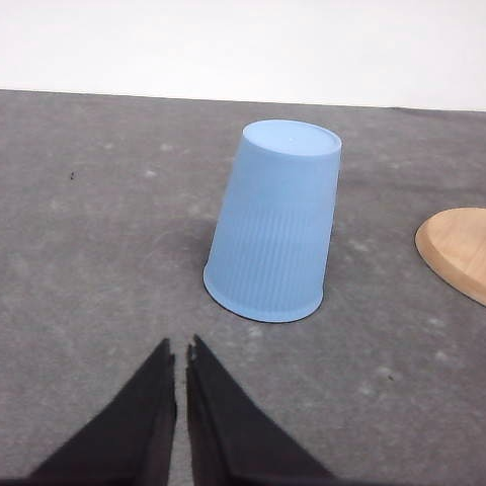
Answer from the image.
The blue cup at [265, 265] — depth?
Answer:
About 11.1in from the camera.
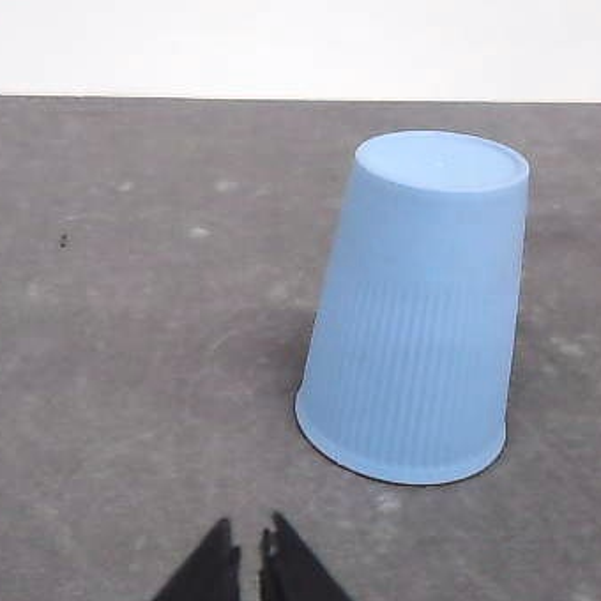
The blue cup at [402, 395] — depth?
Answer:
About 11.1in from the camera.
